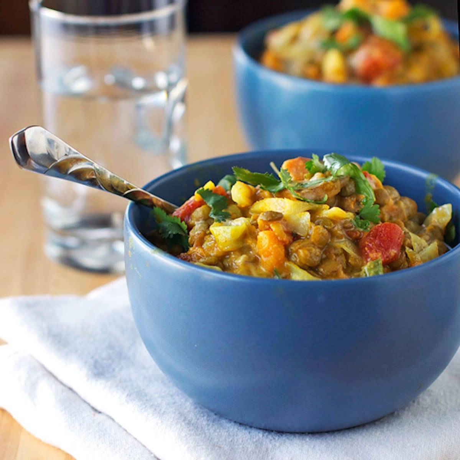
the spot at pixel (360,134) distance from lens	0.632 meters
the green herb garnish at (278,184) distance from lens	0.482 meters
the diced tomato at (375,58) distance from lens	0.648 meters
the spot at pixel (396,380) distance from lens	0.447 meters
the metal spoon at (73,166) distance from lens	0.466 meters
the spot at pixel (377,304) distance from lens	0.429 meters
